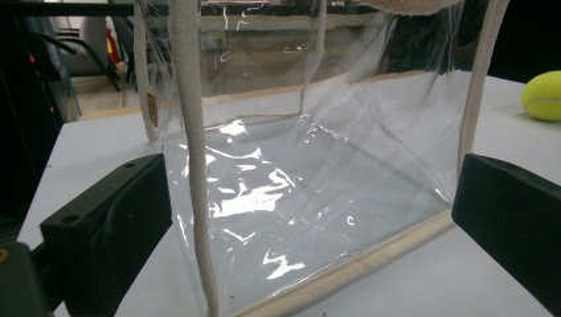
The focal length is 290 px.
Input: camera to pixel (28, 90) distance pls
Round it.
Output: Pixel (28, 90) sits about 44 inches away.
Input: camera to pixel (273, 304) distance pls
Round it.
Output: Pixel (273, 304) sits about 6 inches away.
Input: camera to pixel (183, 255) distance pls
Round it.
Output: Pixel (183, 255) sits about 8 inches away.
